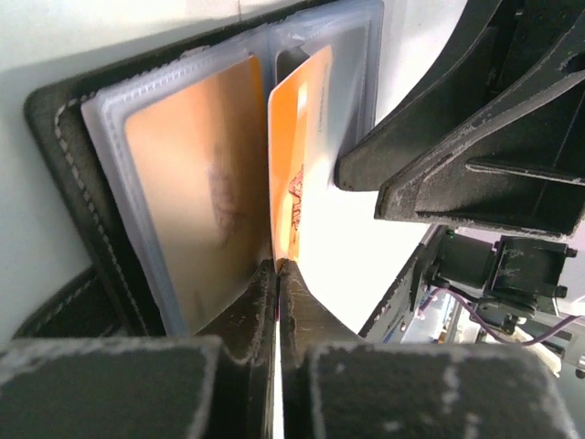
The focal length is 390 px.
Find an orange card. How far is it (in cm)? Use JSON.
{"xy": [297, 116], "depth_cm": 12.8}
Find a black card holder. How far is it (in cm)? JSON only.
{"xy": [52, 105], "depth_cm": 7.2}
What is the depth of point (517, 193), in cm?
15.8
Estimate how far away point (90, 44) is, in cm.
7.9
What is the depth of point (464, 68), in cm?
17.3
